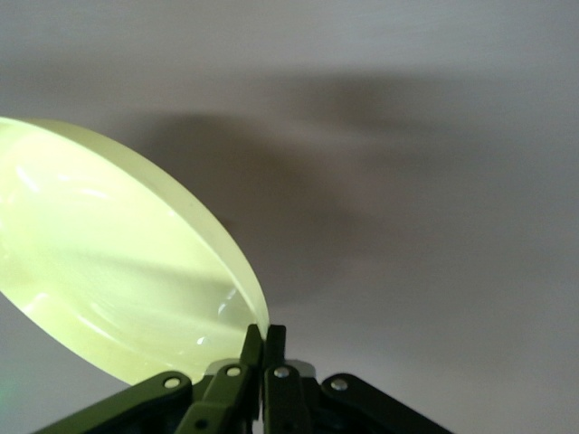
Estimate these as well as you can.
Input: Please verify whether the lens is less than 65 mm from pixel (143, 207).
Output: no
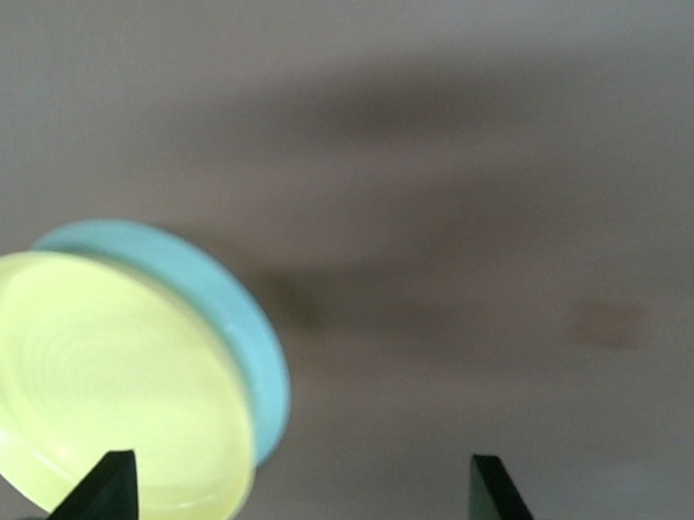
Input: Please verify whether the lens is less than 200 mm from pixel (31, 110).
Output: no
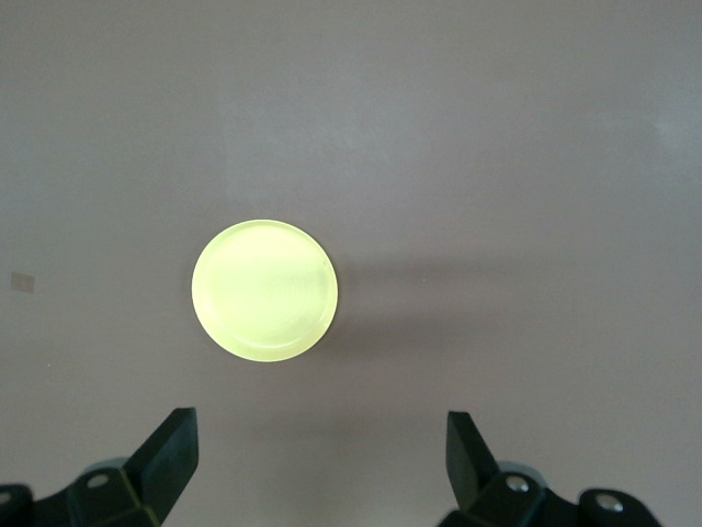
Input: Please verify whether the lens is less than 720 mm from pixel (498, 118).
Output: yes
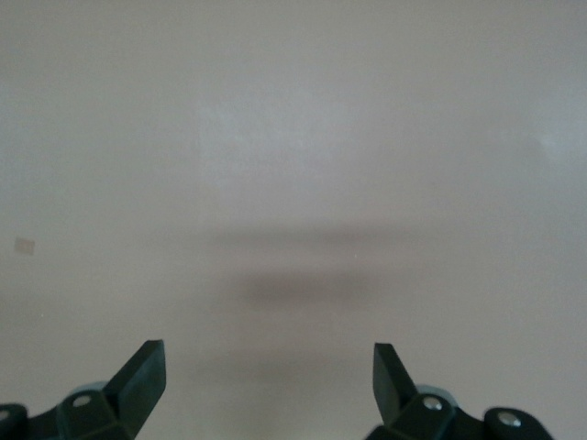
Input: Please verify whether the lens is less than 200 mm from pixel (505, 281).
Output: no
